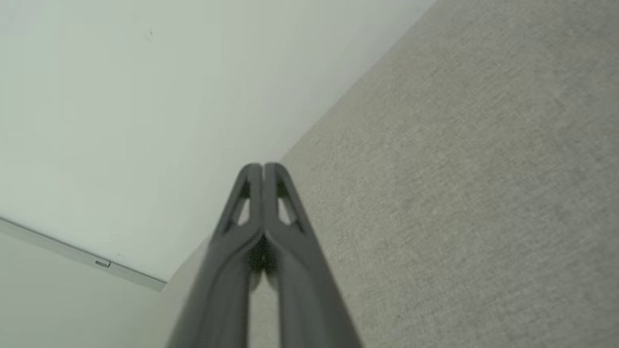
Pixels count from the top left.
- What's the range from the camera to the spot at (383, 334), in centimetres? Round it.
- The camera is 24 centimetres from the spot at (383, 334).
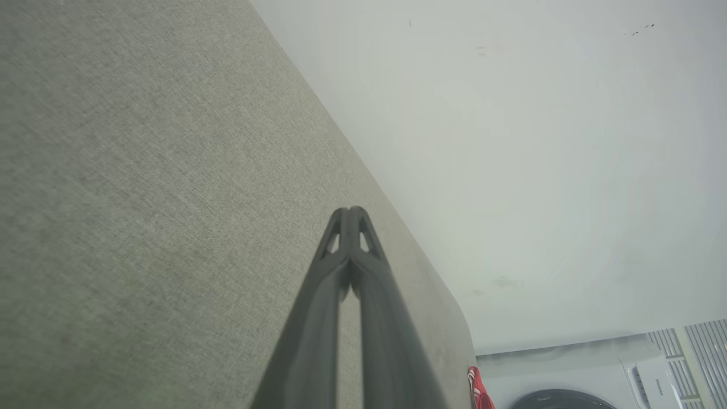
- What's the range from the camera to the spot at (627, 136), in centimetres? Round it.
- The camera is 58 centimetres from the spot at (627, 136).
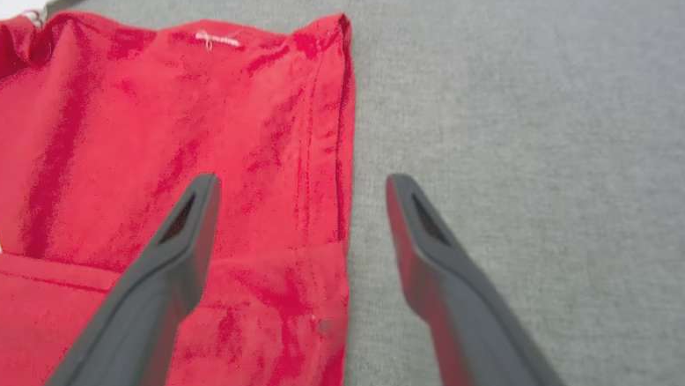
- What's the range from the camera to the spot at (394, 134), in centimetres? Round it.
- The camera is 21 centimetres from the spot at (394, 134).
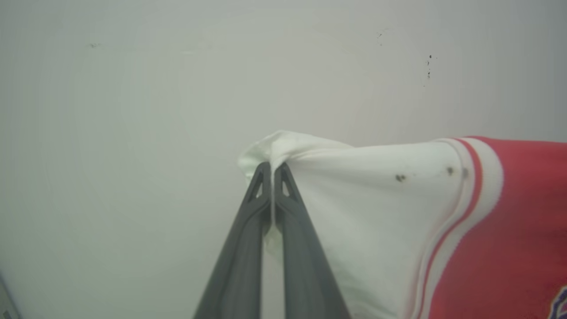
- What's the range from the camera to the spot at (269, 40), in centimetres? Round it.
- The camera is 39 centimetres from the spot at (269, 40).
